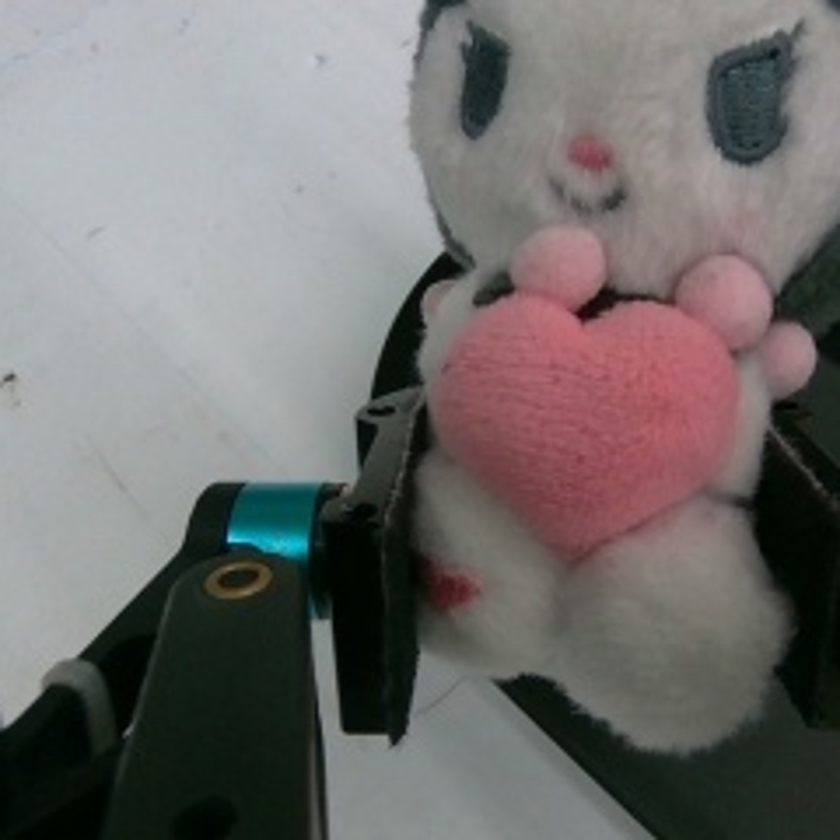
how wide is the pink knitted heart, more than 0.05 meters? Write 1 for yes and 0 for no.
0
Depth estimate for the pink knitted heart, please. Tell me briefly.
About 0.072 meters from the camera.
